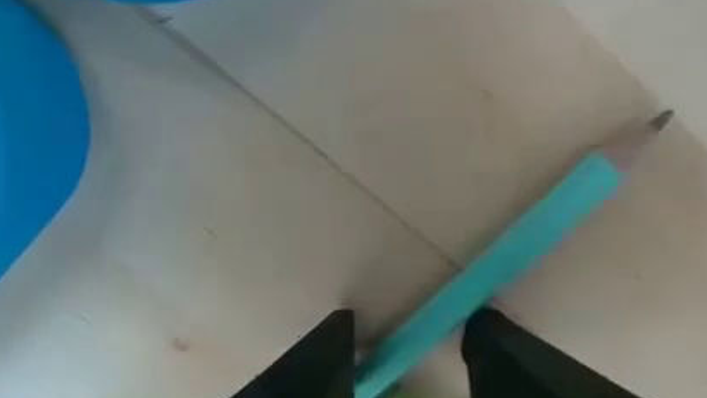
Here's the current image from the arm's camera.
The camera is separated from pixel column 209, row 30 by 9.4 cm.
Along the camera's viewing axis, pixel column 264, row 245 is 10.3 cm out.
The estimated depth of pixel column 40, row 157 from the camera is 9.3 cm.
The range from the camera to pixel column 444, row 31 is 9.1 cm.
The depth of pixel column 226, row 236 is 10.4 cm.
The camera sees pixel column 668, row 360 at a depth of 10.2 cm.
